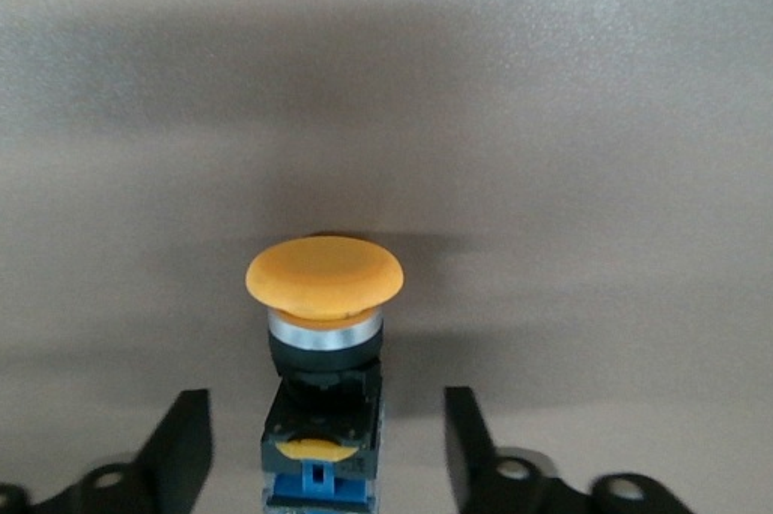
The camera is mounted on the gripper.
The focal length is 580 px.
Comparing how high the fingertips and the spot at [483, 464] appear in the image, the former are higher.
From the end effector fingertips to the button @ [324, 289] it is 5 cm.
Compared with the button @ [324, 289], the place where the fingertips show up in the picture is lower.
